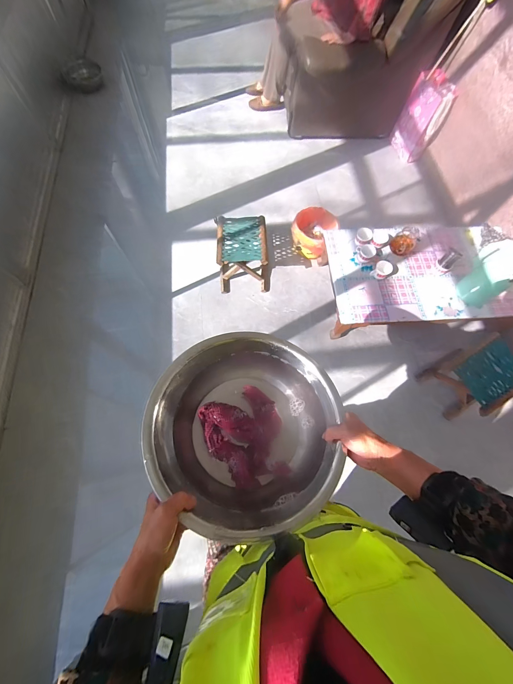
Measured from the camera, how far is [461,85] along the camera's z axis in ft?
5.358

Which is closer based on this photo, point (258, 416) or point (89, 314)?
point (258, 416)

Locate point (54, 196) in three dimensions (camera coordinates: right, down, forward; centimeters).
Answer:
(-130.9, -94.7, 176.7)

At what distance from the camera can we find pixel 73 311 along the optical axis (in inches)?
75.00

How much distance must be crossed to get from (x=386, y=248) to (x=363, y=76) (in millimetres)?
1277

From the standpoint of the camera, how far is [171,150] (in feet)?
6.539

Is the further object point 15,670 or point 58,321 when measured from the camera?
point 58,321

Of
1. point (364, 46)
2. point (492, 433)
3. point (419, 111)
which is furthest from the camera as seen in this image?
point (419, 111)

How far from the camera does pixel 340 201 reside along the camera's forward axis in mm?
1839

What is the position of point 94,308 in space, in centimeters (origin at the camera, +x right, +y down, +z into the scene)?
(-125.2, -25.7, 210.0)

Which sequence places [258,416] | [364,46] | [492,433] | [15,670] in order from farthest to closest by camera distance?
[364,46] → [492,433] → [15,670] → [258,416]

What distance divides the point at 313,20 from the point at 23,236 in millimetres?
2270

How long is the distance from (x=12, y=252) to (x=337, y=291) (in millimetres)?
1698

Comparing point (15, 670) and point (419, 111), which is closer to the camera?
point (15, 670)

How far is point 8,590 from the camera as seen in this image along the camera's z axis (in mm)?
1015

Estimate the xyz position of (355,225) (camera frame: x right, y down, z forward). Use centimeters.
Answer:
(64.3, -75.4, 176.8)

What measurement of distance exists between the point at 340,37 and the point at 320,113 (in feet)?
1.289

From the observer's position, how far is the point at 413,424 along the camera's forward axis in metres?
1.459

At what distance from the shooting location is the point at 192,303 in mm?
1519

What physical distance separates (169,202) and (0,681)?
89.54 inches

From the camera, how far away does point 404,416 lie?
147.3cm

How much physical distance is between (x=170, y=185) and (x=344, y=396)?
5.570 ft

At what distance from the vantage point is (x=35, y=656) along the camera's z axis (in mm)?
1113
